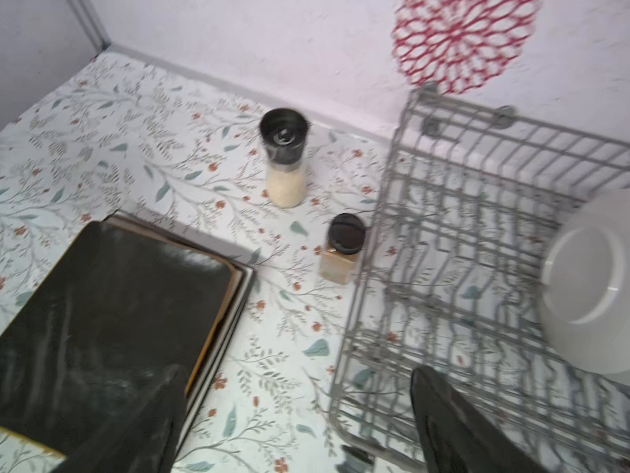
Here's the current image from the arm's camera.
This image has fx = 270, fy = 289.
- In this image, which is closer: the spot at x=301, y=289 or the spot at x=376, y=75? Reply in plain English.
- Measured from the camera, the closer of the spot at x=301, y=289 and the spot at x=376, y=75 is the spot at x=301, y=289.
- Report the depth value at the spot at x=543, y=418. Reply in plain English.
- The camera is separated from the spot at x=543, y=418 by 322 millimeters.
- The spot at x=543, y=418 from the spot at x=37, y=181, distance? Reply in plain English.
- Between the spot at x=543, y=418 and the spot at x=37, y=181, the distance is 770 millimeters.
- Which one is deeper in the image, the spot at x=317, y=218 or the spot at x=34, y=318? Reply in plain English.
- In this photo, of the spot at x=34, y=318 and the spot at x=317, y=218, the more distant one is the spot at x=317, y=218.
